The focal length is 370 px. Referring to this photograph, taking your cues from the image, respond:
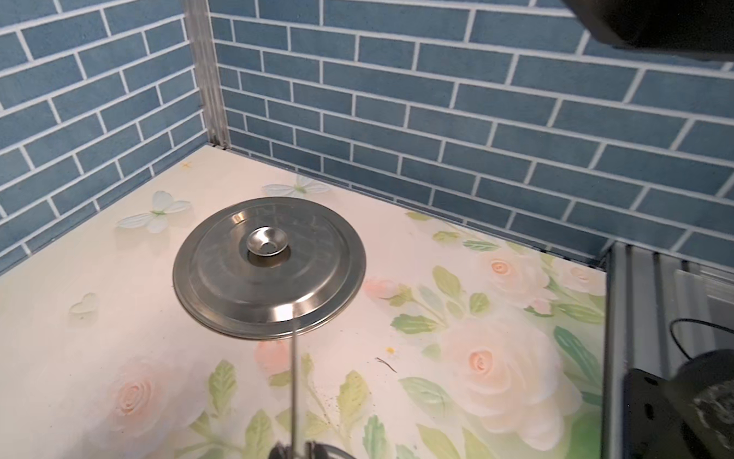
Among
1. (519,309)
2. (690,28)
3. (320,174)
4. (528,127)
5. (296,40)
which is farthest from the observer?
(320,174)

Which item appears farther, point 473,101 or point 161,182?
point 161,182

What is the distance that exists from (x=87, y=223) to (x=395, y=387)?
0.504 m

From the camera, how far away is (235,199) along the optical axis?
57.7cm

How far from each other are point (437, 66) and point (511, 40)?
0.290 feet

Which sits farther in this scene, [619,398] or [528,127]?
[528,127]

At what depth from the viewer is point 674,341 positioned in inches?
18.16

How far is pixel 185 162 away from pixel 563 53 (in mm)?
590

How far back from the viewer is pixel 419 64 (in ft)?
1.748

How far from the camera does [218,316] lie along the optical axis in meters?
0.407

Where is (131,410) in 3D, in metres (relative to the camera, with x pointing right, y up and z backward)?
(-0.233, -0.168, -0.322)

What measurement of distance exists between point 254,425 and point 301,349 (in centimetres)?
8.8

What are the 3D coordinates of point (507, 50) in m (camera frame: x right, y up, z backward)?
(0.161, 0.200, -0.489)

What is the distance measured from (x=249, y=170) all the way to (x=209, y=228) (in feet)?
0.568

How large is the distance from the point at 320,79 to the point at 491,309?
407 mm

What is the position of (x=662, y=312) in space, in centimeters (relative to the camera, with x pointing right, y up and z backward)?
(32.8, -8.9, -48.9)

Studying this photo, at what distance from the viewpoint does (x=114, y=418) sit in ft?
1.029

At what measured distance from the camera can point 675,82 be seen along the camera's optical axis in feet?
1.500

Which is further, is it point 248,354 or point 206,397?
point 248,354

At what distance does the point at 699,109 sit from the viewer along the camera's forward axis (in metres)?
0.464

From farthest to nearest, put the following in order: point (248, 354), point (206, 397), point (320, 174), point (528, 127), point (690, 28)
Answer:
1. point (320, 174)
2. point (528, 127)
3. point (248, 354)
4. point (206, 397)
5. point (690, 28)

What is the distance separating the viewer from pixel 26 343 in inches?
13.91

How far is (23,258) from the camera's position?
45.7cm
